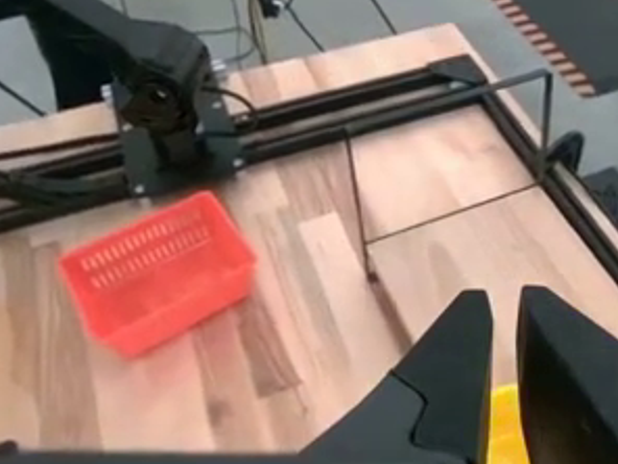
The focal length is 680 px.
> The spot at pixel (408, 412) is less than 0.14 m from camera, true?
Yep.
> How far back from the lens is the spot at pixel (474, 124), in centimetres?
82.0
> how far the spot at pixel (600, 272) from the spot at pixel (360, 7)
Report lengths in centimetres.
216.5
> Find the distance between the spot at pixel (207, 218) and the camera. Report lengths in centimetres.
72.8
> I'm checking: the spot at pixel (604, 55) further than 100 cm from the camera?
Yep.
